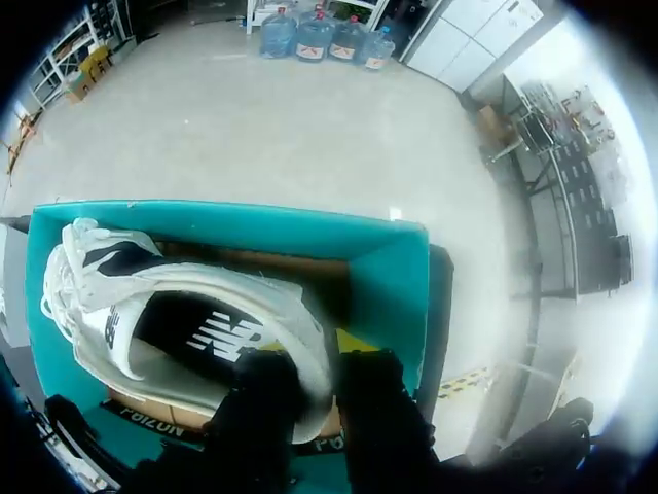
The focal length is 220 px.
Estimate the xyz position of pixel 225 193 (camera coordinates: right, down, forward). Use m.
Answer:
(-0.481, -0.279, 0.989)

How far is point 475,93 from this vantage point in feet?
5.13

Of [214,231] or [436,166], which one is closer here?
[214,231]

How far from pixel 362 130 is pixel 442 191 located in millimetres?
684

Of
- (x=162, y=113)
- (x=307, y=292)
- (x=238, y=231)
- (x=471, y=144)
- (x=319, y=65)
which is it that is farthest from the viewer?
(x=471, y=144)

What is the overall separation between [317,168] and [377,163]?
0.38 meters

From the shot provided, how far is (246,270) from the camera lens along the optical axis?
0.810 ft

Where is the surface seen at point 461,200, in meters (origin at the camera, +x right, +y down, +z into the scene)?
(1.032, -0.366, 1.338)

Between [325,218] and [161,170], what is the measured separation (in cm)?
129.8

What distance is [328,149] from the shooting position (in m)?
1.14

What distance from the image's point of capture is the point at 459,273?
1.24m

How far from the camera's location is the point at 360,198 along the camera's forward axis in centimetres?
113.0

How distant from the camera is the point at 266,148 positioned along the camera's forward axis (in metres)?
1.06

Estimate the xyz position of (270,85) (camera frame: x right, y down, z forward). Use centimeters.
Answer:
(-35.4, -114.0, 116.8)

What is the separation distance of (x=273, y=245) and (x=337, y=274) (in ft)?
0.32

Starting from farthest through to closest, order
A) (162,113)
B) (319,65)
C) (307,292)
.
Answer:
(319,65) > (162,113) > (307,292)

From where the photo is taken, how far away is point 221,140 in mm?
1027

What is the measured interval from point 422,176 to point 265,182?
0.98m

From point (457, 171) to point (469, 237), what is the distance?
0.53m

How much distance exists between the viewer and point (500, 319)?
1302 millimetres

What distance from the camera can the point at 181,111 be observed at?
1.02 meters

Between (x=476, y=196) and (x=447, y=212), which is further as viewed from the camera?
(x=476, y=196)

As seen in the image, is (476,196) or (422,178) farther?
(476,196)
